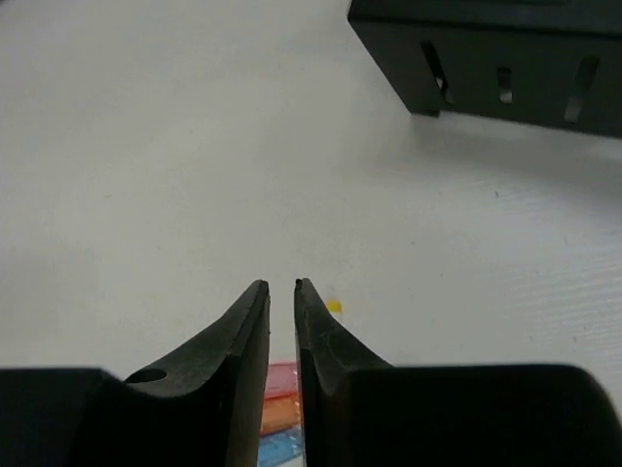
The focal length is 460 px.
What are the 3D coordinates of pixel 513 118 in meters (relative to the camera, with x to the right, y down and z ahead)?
(0.117, -0.066, 0.264)

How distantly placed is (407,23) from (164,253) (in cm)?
28.6

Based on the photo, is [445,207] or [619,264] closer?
[619,264]

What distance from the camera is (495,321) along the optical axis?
0.908 feet

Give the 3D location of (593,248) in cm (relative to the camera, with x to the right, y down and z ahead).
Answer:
(16.0, 0.8, 25.8)

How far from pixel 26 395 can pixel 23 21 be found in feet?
2.038

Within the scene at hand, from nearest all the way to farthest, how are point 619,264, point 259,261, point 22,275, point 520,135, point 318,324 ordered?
1. point 318,324
2. point 619,264
3. point 520,135
4. point 259,261
5. point 22,275

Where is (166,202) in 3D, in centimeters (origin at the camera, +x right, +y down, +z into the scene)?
(-12.6, -2.7, 39.2)

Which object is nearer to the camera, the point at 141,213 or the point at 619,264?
the point at 619,264

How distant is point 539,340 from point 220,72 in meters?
0.309

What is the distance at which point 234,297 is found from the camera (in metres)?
0.355

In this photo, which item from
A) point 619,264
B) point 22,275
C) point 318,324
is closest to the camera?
point 318,324

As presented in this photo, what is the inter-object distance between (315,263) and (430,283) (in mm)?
83

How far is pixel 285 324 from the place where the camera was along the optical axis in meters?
0.336

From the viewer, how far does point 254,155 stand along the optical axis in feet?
1.175

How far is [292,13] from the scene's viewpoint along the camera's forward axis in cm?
35.3

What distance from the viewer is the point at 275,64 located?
356mm

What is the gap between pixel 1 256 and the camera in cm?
48.6

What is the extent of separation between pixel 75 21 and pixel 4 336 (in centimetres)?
34.5

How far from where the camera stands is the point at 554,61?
0.172 metres

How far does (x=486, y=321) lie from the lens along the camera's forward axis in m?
0.279

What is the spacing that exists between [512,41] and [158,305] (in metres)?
0.329

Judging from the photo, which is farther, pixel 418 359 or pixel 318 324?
pixel 418 359
